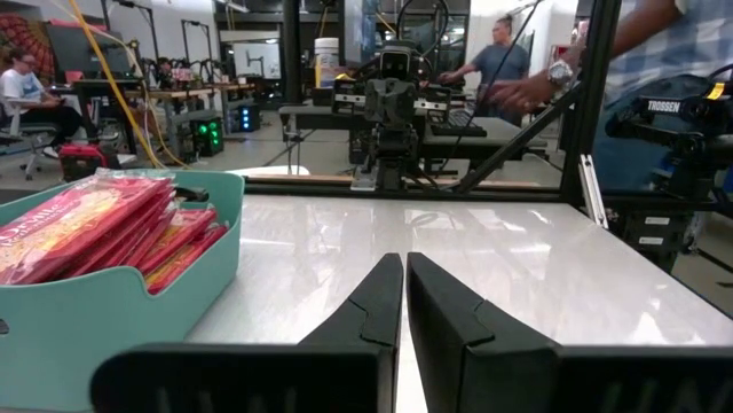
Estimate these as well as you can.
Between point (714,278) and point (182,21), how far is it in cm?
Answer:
576
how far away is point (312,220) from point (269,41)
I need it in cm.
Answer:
510
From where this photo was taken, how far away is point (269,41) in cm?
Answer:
501
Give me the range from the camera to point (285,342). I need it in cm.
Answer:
35
